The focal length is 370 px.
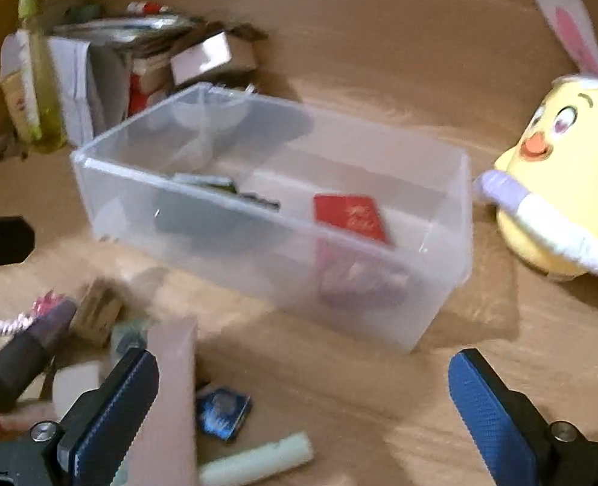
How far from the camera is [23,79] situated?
31.4 cm

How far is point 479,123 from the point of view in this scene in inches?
13.99

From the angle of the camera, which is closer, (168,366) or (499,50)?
(168,366)

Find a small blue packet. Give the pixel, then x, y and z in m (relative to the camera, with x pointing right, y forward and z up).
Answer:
(222, 413), at (-0.038, 0.171, -0.085)

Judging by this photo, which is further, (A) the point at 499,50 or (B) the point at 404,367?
(A) the point at 499,50

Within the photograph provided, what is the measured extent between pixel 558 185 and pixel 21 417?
36.8cm

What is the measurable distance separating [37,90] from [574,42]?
559 millimetres

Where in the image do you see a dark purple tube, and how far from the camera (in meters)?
[24,360], 0.150 meters

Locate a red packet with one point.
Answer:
[351, 220]

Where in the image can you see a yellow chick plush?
(579, 190)

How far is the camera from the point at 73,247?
0.259 m

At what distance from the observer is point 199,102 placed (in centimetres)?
33.3

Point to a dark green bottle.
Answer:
(224, 185)

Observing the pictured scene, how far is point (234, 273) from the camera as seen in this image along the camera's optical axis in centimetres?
23.1

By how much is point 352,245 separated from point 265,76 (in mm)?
318

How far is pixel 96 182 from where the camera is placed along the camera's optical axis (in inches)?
8.90

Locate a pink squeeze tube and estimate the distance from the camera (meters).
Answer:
[166, 450], 0.139 meters

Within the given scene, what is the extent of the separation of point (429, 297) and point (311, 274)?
65 millimetres

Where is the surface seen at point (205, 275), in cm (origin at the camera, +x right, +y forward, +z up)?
(-6.3, 24.7, -2.2)

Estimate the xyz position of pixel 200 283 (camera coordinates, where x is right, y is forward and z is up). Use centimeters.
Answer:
(-6.7, 24.8, -2.7)

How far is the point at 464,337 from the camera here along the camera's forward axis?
0.752 ft

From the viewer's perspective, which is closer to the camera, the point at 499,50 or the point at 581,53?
the point at 581,53

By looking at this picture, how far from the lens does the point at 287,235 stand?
0.191m
